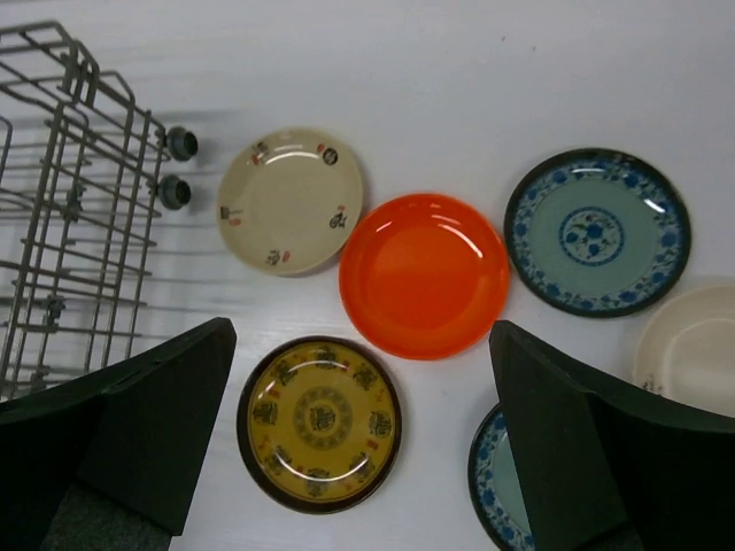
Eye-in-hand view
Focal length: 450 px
Does the hand show up to the left of the plain cream plate @ (689, 344) in the frame?
(1) No
(2) Yes
2
in the photo, does the orange plate @ (424, 273) have to go down or up to get to the brown plate @ (320, 420)?
(1) down
(2) up
1
To bring the plain cream plate @ (689, 344) to the brown plate @ (320, 420), is the motion to the right or to the left in the image?
(1) right
(2) left
2
Toward which side of the frame must the plain cream plate @ (689, 344) be moved to get to the orange plate @ (424, 273)? Select left or right.
(1) left
(2) right
1
